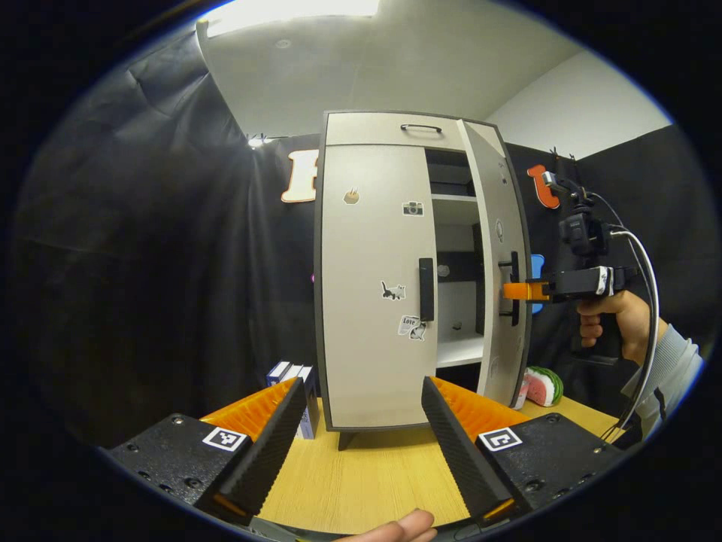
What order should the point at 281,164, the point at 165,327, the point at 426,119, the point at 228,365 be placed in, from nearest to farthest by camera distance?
the point at 165,327 → the point at 426,119 → the point at 228,365 → the point at 281,164

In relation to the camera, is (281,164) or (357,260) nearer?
(357,260)

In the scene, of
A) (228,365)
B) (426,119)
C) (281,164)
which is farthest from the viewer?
(281,164)

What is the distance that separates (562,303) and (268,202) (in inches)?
53.33

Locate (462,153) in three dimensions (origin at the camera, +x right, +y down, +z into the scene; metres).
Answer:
(0.273, -0.361, 0.539)

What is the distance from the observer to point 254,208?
0.96 m

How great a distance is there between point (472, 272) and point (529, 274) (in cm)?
31.5

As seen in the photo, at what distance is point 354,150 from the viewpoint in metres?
0.52

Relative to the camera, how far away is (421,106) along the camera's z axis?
1.81m

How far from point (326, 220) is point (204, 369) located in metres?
0.63

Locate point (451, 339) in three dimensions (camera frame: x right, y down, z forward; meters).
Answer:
(0.290, 0.250, 0.703)

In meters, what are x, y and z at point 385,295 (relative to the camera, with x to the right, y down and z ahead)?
(0.051, 0.057, 0.493)

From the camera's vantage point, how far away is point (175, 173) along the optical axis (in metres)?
0.42

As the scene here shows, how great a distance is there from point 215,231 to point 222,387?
621 mm

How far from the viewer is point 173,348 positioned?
1.470ft

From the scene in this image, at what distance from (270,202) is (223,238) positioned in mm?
297

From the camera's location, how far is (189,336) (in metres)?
0.54

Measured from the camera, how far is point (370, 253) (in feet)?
1.63

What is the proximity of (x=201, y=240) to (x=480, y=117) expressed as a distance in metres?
2.81

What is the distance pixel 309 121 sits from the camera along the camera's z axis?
4.225 ft

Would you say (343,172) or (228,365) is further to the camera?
(228,365)

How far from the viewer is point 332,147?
0.52 meters

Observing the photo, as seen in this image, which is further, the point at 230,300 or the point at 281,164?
the point at 281,164
